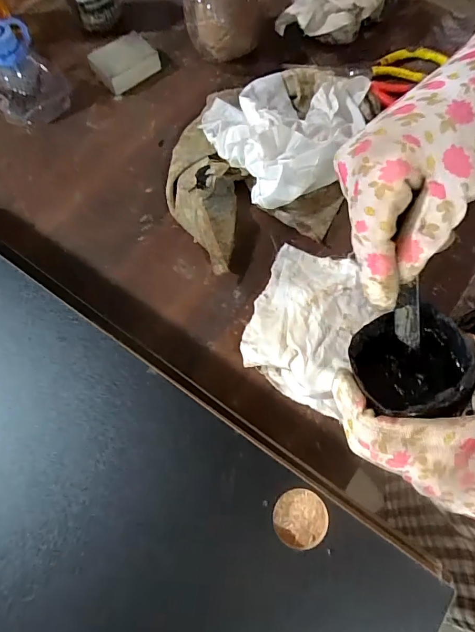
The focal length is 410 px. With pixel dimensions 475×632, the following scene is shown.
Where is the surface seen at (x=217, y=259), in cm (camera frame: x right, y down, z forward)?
(-1.9, -5.5, 40.1)

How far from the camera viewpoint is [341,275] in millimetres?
399

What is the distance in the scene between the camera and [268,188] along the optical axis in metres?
0.415

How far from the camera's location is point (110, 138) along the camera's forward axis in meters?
0.482

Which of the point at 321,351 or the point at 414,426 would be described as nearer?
the point at 414,426

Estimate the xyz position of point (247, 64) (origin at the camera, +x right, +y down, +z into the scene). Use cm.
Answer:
(1.3, -31.2, 50.9)

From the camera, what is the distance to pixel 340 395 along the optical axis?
9.30 inches

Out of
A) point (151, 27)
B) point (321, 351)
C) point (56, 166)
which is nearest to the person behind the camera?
point (321, 351)

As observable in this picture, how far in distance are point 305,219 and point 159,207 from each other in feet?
0.518

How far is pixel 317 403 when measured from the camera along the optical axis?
0.368m

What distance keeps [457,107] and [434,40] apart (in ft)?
1.435

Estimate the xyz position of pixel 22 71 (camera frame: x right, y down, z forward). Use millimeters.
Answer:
(-232, -267, 460)

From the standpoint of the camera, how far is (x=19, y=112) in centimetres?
47.8

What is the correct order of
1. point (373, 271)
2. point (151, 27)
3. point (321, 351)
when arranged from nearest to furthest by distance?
point (373, 271) → point (321, 351) → point (151, 27)

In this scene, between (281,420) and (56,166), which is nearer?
(281,420)

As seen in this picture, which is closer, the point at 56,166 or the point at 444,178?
the point at 444,178

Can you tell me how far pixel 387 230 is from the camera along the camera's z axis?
0.203 meters

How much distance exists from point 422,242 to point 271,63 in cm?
41.5

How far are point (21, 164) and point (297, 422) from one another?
16.02 inches

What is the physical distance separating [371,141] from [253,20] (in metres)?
0.400

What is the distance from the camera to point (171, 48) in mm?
532

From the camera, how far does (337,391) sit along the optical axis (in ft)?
0.786

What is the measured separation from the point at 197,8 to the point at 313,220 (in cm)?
26.8
